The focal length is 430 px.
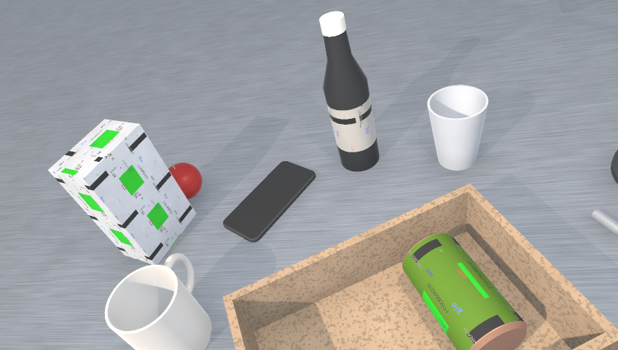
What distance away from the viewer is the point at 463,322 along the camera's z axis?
1.284 ft

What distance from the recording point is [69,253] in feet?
2.192

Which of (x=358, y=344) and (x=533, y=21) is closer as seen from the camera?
(x=358, y=344)

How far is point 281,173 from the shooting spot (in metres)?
0.674

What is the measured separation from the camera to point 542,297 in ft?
1.375

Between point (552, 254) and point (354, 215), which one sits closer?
point (552, 254)

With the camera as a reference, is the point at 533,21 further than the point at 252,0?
No

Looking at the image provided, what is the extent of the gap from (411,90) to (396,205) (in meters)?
0.269

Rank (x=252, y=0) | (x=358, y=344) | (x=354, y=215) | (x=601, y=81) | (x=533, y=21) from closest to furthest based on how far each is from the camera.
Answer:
(x=358, y=344) < (x=354, y=215) < (x=601, y=81) < (x=533, y=21) < (x=252, y=0)

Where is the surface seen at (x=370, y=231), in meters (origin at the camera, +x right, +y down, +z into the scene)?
(0.067, 0.062, 0.471)

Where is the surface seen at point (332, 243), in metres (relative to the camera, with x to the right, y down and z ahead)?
(0.031, 0.090, 0.565)

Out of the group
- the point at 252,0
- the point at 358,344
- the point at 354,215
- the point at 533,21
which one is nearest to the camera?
the point at 358,344

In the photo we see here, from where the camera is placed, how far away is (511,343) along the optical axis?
0.395 metres

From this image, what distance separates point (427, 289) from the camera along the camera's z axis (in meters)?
0.432

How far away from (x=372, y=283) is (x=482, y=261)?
0.128 meters

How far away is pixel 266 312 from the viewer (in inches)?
19.04

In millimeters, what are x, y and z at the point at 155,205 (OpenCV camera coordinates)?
(-210, 42, 588)

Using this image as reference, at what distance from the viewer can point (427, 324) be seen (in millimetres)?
457

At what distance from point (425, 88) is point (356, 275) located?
400 millimetres

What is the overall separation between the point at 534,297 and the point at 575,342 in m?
0.052

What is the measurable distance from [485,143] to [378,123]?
0.173 metres

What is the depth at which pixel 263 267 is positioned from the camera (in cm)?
56.4

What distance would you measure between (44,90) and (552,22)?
1202 millimetres
